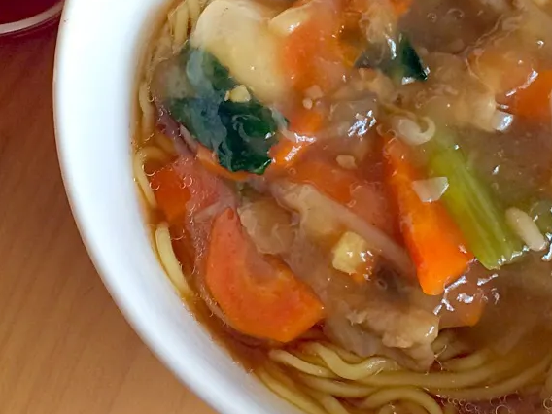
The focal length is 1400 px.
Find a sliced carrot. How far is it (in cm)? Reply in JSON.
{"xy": [424, 224], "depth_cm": 34.4}
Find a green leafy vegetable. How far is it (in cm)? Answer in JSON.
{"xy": [472, 204], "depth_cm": 34.6}
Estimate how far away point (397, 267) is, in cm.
34.8
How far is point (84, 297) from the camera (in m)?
0.362
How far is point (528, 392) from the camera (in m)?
0.348
